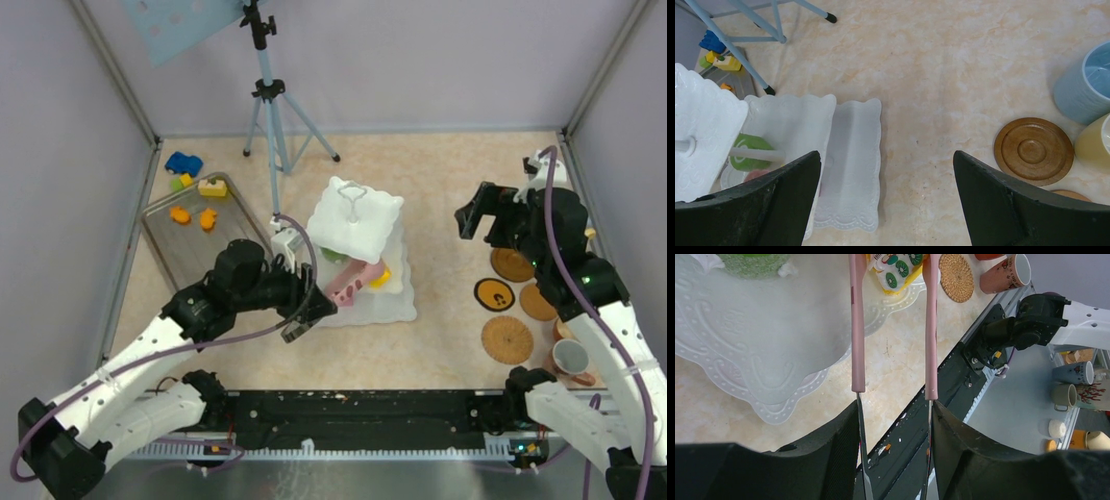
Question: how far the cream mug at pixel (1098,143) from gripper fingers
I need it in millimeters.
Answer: Approximately 276 millimetres.

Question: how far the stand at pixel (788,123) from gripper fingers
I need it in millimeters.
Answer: Approximately 262 millimetres.

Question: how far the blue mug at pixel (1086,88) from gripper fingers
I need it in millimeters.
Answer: Approximately 301 millimetres.

